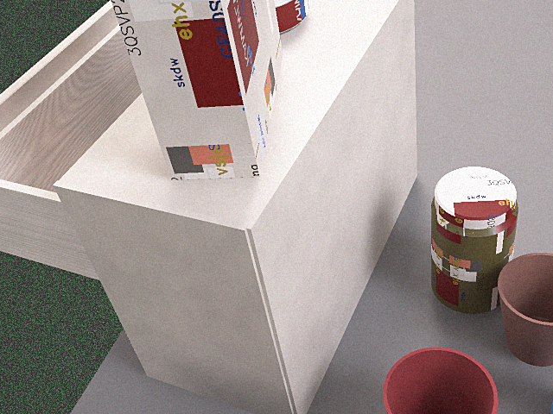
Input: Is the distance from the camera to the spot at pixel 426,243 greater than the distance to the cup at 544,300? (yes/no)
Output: Yes
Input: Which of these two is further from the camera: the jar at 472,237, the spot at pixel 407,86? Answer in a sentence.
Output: That's the spot at pixel 407,86.
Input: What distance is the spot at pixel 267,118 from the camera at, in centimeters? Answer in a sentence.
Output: I'd estimate 54.5 cm.
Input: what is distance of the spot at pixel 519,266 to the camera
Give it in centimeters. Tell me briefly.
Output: Roughly 65.6 cm from the viewpoint.
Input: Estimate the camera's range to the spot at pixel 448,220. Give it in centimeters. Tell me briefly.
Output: Roughly 63.7 cm from the viewpoint.
